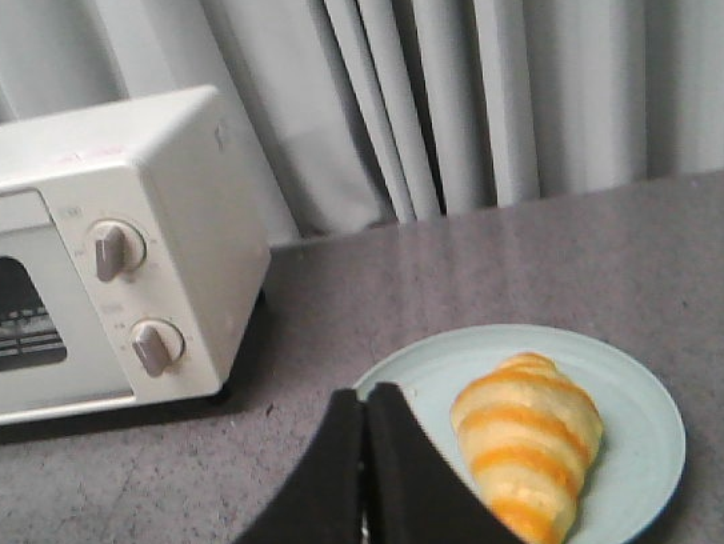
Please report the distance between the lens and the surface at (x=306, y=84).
That's 27.0 inches.
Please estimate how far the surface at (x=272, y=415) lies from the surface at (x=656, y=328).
That's roughly 11.1 inches.
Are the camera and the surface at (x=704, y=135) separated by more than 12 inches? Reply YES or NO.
YES.
